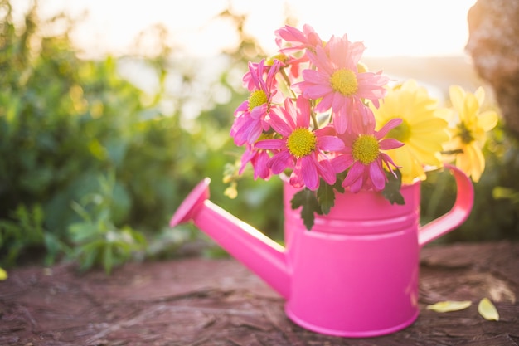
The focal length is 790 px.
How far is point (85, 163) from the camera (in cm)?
86.8
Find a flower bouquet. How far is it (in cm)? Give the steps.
Pixel: (348, 124)
Edges: (236, 109), (482, 142)
Size in pixels = sqrt((482 - 236)^2 + (142 - 109)^2) = 248 px
True size: about 15.6 cm
Depth = focal length * true size / size in pixels = 790 * 15.6 / 248 = 49.7 cm
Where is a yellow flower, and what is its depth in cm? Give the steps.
Pixel: (413, 129)
Edges: (404, 83), (424, 179)
Size in pixels = sqrt((424 - 404)^2 + (179 - 83)^2) = 98 px
True size: about 6.4 cm
Depth = focal length * true size / size in pixels = 790 * 6.4 / 98 = 51.6 cm
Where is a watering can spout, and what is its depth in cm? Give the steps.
Pixel: (235, 237)
Edges: (186, 197), (289, 280)
Size in pixels = sqrt((289 - 186)^2 + (280 - 197)^2) = 132 px
True size: about 9.9 cm
Depth = focal length * true size / size in pixels = 790 * 9.9 / 132 = 59.2 cm
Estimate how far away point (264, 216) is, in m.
0.873
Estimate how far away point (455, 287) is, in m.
0.642
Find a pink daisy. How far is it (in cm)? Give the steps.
Pixel: (341, 84)
Edges: (319, 46), (363, 125)
Size in pixels = sqrt((363 - 319)^2 + (125 - 46)^2) = 90 px
True size: about 5.6 cm
Depth = focal length * true size / size in pixels = 790 * 5.6 / 90 = 49.2 cm
